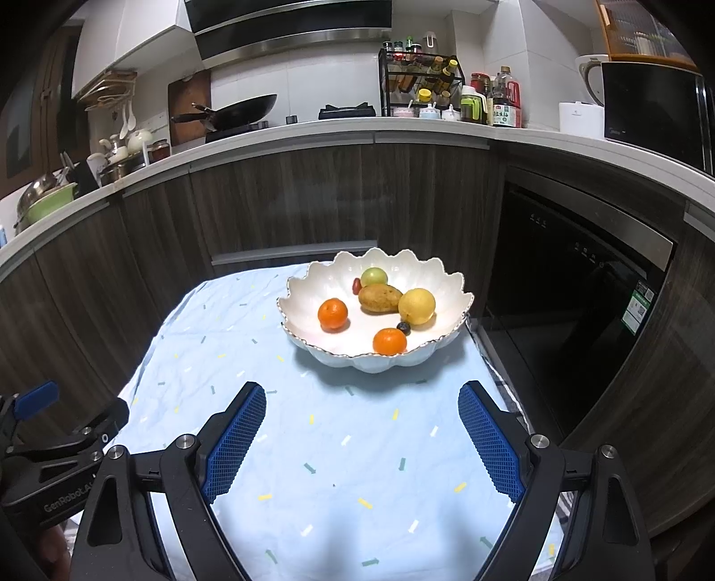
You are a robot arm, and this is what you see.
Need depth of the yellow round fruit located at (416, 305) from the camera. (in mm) It's 395 millimeters away.
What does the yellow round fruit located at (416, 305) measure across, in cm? Looks like 5.7 centimeters.
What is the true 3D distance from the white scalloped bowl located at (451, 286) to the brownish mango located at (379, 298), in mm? Just about 118 millimeters.
